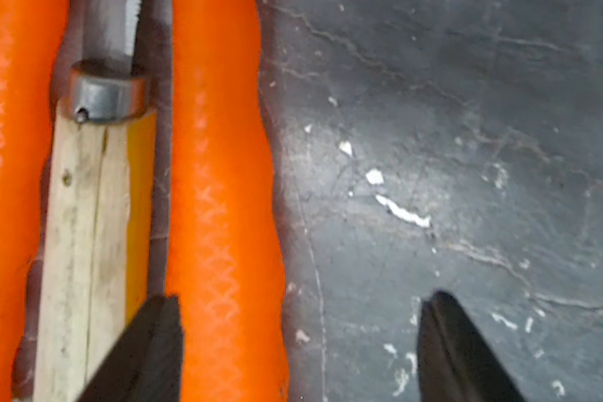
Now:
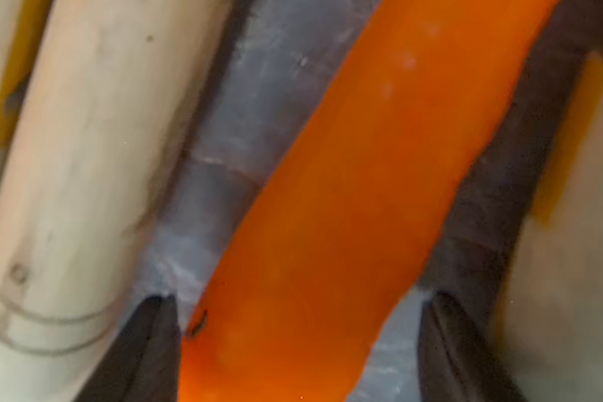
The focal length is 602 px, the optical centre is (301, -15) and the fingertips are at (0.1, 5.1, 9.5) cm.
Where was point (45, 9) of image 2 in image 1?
out of view
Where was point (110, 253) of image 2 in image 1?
out of view
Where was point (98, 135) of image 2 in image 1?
out of view
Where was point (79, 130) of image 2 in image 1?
out of view
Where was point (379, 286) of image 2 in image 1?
[0, 271]
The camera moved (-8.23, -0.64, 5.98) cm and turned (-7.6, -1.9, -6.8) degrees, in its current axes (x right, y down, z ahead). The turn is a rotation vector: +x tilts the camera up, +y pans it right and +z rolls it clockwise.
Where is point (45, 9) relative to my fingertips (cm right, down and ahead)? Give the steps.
In image 1: out of view, so can't triangulate
Estimated depth ≈ 8.2 cm
Right of the camera = (x − centre x) × depth / focal length = (45 − 301) × 8.2 / 602 = -3.5 cm
Down from the camera = (y − centre y) × depth / focal length = (9 − (-15)) × 8.2 / 602 = 0.3 cm
Offset = (right, down, depth) − fingertips = (-3.5, 0.3, 8.2) − (0.1, 5.1, 9.5) = (-3.6, -4.8, -1.3) cm
Between the fingers? no
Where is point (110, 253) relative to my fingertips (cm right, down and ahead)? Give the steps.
In image 1: out of view, so can't triangulate
Estimated depth ≈ 8.3 cm
Right of the camera ≈ -2.7 cm
Down from the camera ≈ 3.5 cm
Offset = (right, down, depth) − fingertips = (-2.7, 3.5, 8.3) − (0.1, 5.1, 9.5) = (-2.8, -1.6, -1.2) cm
Between the fingers? no
